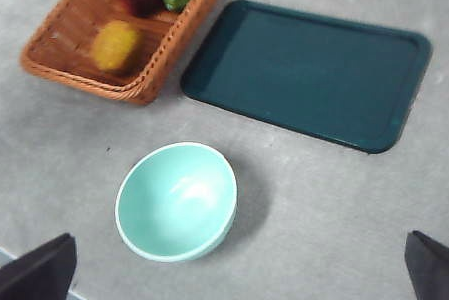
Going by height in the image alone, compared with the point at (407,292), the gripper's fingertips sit higher.
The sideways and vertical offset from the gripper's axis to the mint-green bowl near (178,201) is 7 cm to the left and 16 cm down.
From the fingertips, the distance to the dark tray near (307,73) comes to 43 cm.
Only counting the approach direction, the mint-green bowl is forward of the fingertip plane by 32 cm.
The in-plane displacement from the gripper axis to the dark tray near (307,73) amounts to 8 cm to the right and 5 cm down.
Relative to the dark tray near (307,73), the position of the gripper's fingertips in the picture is lower.
